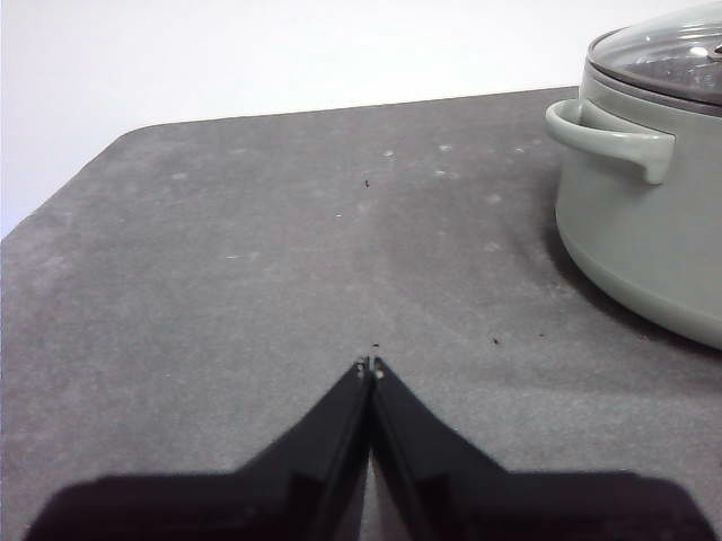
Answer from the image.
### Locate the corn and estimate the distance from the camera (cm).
I can't spot any corn.

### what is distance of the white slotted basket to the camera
There isn't a white slotted basket in this view.

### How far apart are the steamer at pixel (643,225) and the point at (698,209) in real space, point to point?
3.0 cm

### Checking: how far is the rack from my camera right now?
I can't spot any rack.

